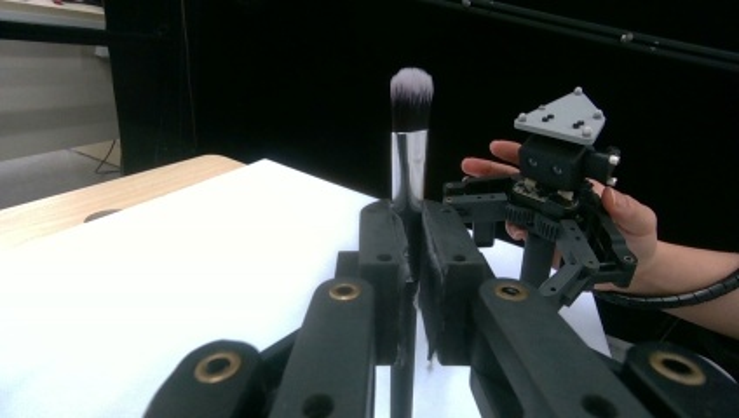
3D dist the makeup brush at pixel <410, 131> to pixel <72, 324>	29 centimetres
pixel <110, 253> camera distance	33 centimetres
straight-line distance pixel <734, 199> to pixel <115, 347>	126 centimetres
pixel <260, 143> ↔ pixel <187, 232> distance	109 centimetres
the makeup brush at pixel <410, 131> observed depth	9 centimetres
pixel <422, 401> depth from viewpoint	26 centimetres
